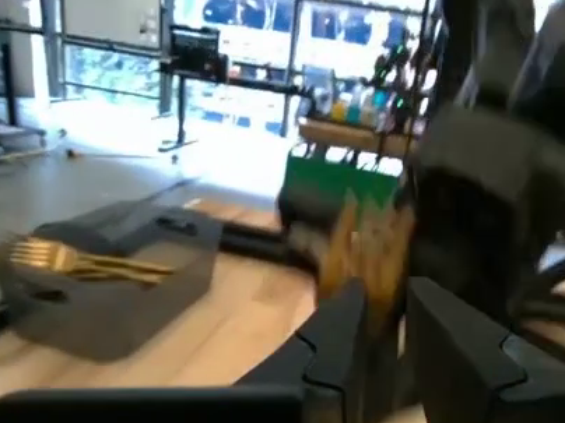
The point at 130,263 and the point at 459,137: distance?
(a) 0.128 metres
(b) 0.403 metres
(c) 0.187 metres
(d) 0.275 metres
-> b
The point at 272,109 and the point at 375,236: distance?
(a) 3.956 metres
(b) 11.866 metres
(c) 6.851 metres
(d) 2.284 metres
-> a
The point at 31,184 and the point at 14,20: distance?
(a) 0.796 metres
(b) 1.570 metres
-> b
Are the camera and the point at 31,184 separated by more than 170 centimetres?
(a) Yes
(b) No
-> a
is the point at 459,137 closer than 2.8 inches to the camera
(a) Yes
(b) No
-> b
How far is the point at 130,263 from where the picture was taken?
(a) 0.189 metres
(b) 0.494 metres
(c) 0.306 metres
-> b
